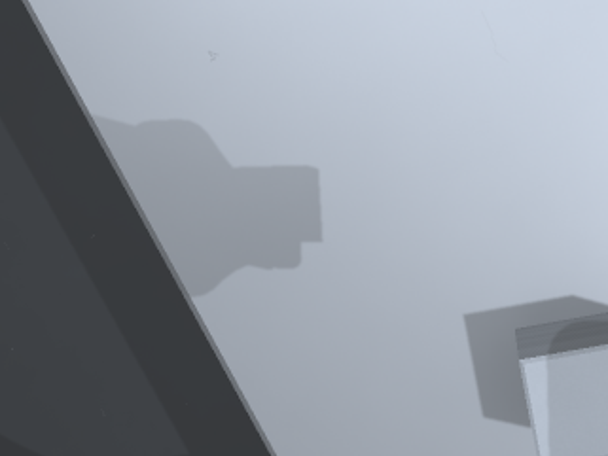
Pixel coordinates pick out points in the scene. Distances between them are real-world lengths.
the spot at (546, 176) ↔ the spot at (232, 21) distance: 8.4 centimeters.
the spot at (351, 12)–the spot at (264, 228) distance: 5.7 centimeters.
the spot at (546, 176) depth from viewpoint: 29.3 centimeters.
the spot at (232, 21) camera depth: 29.6 centimeters.
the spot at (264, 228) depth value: 30.5 centimeters.
